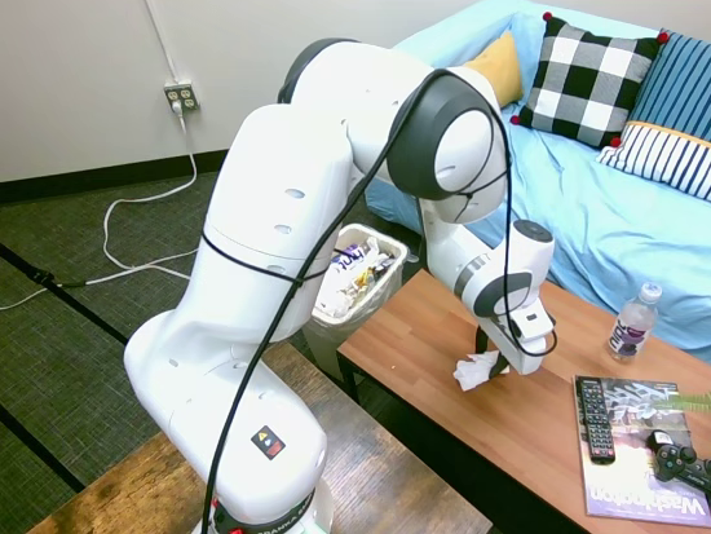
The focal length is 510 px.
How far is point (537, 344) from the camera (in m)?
0.85
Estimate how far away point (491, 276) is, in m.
0.75
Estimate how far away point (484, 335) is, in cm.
98.1
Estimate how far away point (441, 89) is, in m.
0.39
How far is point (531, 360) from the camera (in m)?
0.86
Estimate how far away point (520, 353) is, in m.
0.87
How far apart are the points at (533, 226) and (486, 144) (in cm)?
40.6
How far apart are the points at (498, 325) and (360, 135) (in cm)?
57.7
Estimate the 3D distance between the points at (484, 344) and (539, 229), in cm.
29.9
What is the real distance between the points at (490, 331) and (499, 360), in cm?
5.7
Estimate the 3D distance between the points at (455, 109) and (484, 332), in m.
0.65
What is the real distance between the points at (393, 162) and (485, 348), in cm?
67.0
